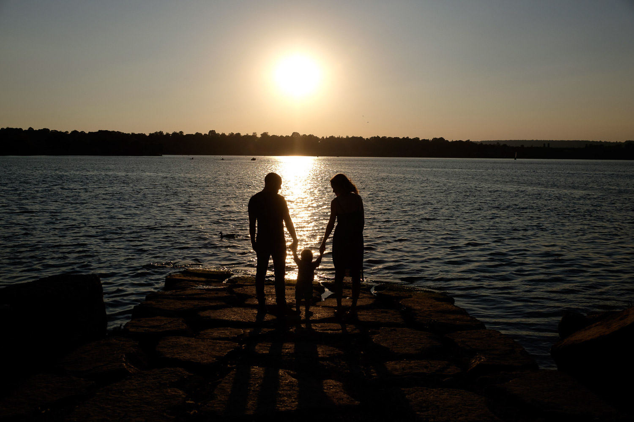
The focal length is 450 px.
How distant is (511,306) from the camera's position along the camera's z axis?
28.8 feet

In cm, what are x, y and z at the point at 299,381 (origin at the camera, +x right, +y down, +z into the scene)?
(-17, 163, 427)

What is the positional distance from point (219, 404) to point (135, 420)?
66cm

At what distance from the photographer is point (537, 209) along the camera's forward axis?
1080 inches

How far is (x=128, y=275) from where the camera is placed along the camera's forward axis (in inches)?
419

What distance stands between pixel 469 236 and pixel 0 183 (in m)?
46.0

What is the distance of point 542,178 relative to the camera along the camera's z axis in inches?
2603

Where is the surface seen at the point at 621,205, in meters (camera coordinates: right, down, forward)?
(20.42, -0.35, 30.14)

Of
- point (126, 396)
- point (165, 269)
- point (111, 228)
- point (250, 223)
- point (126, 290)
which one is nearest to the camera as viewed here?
point (126, 396)

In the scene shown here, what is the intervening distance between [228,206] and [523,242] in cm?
1722

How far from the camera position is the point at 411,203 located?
30.7 m

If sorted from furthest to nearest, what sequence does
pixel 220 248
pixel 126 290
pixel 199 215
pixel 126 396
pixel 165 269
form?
pixel 199 215, pixel 220 248, pixel 165 269, pixel 126 290, pixel 126 396

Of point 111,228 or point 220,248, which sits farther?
point 111,228

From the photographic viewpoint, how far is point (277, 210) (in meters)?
6.10

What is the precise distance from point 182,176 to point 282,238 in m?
61.1

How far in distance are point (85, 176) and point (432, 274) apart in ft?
189

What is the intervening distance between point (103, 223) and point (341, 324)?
16453 mm

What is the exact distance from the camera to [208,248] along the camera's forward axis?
14172 millimetres

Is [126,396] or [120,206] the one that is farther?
[120,206]

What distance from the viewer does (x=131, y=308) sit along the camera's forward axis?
815 centimetres

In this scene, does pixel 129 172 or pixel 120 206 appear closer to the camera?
pixel 120 206

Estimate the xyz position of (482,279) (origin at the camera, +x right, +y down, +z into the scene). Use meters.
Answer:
(3.98, 1.66, 10.84)

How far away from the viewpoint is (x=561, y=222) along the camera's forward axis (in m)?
21.6
